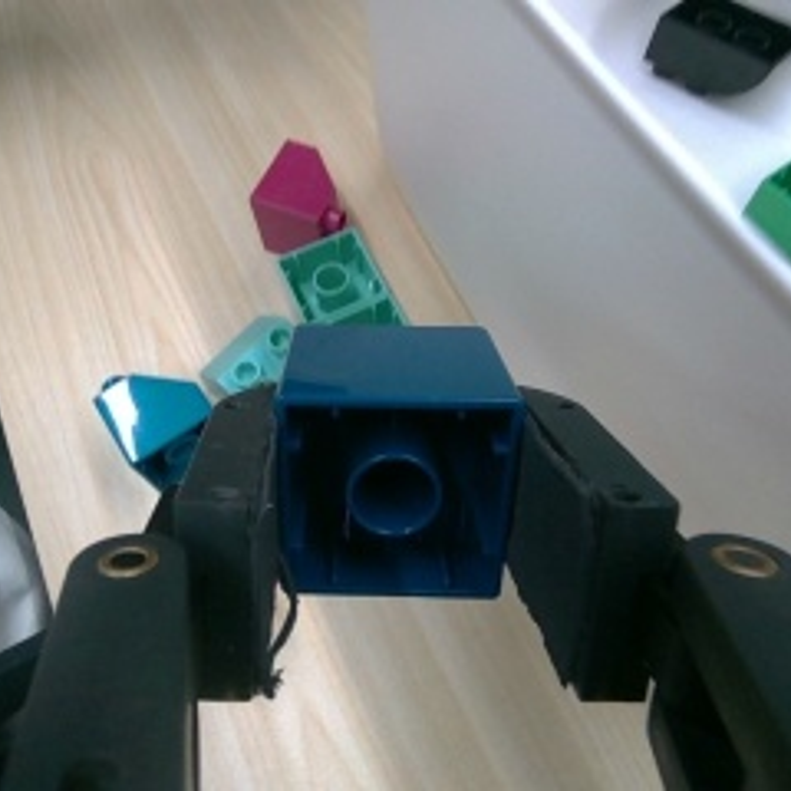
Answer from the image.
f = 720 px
Input: Between the magenta block at <298, 212> and the blue block at <153, 407>, which has the larger pixel column number, counting from the image's left edge: the magenta block at <298, 212> or the blue block at <153, 407>?
Output: the magenta block
Input: If the blue block at <153, 407> is struck on the side facing toward the magenta block at <298, 212>, which way does it get knocked from the camera's view, left or right?
Output: left
Input: Looking from the bottom of the picture upward, is the magenta block at <298, 212> seen earlier than the blue block at <153, 407>?
Output: no
